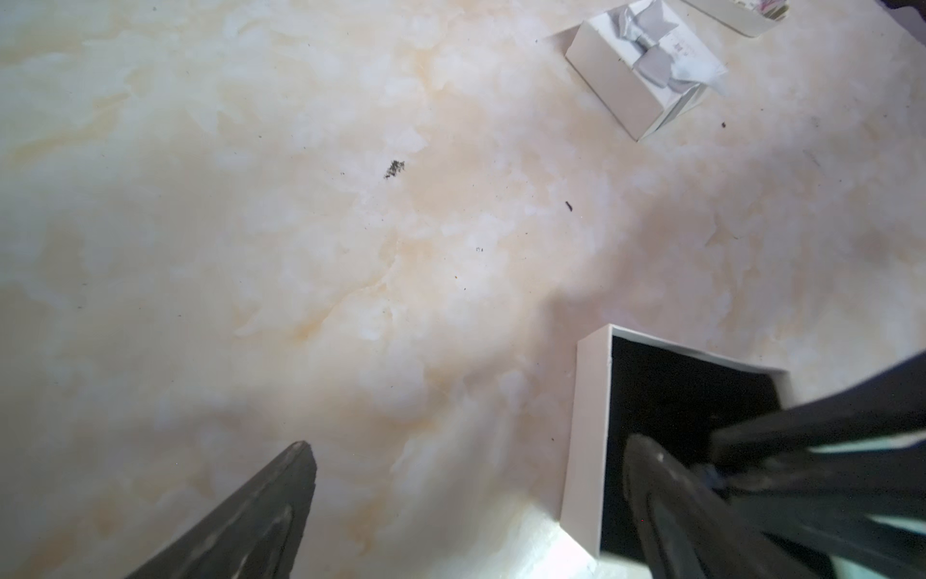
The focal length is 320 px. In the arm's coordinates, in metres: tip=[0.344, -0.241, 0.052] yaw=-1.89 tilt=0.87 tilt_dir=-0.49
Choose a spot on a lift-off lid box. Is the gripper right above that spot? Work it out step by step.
Lift-off lid box: at (591, 426)
Where the gripper would land: (448, 447)
Offset right in the image ≈ 0.054 m
Offset up in the image ≈ 0.007 m
Image right, in the arm's axes = (cos(yaw), sin(yaw)) = (cos(-1.89), sin(-1.89)) = (-0.314, -0.949)
Image up, in the arm's axes = (-sin(yaw), cos(yaw)) = (0.949, -0.314)
Move = offset right × image right + offset up × image up = 0.054 × (-0.314, -0.949) + 0.007 × (0.949, -0.314) = (-0.010, -0.053) m
Goal = tip + move = (0.344, -0.241) + (-0.010, -0.053) = (0.334, -0.294) m
Length of the move = √((-0.010)² + (-0.053)²) = 0.054 m
Lined up (within 0.02 m)? 0.054 ≥ 0.02, so no
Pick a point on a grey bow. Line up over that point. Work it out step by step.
Grey bow: at (646, 65)
Where the gripper would land: (448, 447)
Offset right in the image ≈ 0.114 m
Offset up in the image ≈ 0.195 m
Image right, in the arm's axes = (cos(yaw), sin(yaw)) = (cos(-1.89), sin(-1.89)) = (-0.314, -0.949)
Image up, in the arm's axes = (-sin(yaw), cos(yaw)) = (0.949, -0.314)
Move = offset right × image right + offset up × image up = 0.114 × (-0.314, -0.949) + 0.195 × (0.949, -0.314) = (0.149, -0.169) m
Goal = tip + move = (0.344, -0.241) + (0.149, -0.169) = (0.493, -0.410) m
Length of the move = √(0.149² + (-0.169)²) = 0.225 m
Already lined up (within 0.02 m)? 0.225 ≥ 0.02, so no
